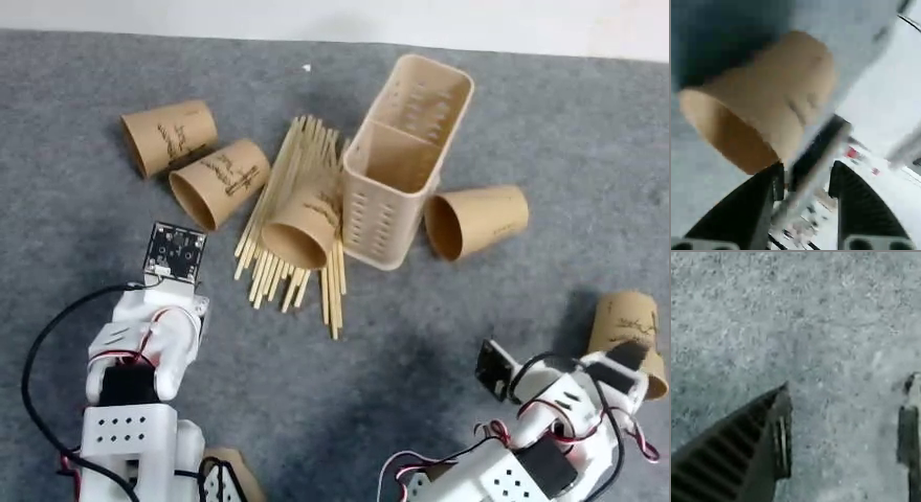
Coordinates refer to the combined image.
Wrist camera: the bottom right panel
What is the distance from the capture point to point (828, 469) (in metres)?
0.178

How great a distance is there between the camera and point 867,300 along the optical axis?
184 millimetres

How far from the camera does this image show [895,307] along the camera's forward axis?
7.14 inches

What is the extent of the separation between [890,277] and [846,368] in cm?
3.3

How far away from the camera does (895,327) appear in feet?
0.591

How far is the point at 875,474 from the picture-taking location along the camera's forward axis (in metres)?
0.173

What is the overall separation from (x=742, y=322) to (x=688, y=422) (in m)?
0.037

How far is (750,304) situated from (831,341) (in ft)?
0.105

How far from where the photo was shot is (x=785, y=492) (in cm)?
18.0

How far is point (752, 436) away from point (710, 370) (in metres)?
0.076

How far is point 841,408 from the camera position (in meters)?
0.180

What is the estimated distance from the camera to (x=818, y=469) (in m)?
0.179

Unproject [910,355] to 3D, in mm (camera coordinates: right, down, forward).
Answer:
(35, -6, 177)

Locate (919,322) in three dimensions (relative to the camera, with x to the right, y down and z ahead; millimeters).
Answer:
(38, -17, 178)

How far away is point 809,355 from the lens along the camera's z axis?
187 mm

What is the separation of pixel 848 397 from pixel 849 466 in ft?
0.068

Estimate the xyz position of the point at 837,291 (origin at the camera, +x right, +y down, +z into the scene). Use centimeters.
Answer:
(1.4, -2.8, 18.8)
